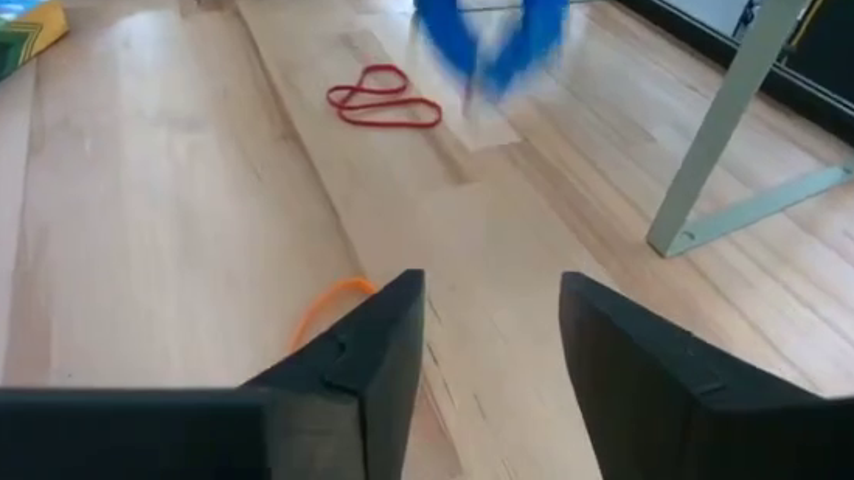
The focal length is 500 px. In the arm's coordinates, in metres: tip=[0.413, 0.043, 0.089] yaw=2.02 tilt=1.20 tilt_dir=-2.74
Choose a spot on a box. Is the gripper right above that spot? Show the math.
Box: at (14, 22)
Spot straight below the gripper: (454, 472)
Gap right in the picture ≈ -0.283 m
Gap up in the picture ≈ 0.242 m
Picture right, in the arm's axes = (cos(yaw), sin(yaw)) = (cos(2.02), sin(2.02)) = (-0.434, 0.901)
Picture up, in the arm's axes = (-sin(yaw), cos(yaw)) = (-0.901, -0.434)
Move = gap right * picture right + gap up * picture up = -0.283 * (-0.434, 0.901) + 0.242 * (-0.901, -0.434) = (-0.095, -0.360) m
New position = tip + move = (0.413, 0.043) + (-0.095, -0.360) = (0.318, -0.317) m
Distance to move = sqrt((-0.095)^2 + (-0.360)^2) = 0.372 m
Lined up (within 0.02 m)? 0.372 >= 0.02, so no
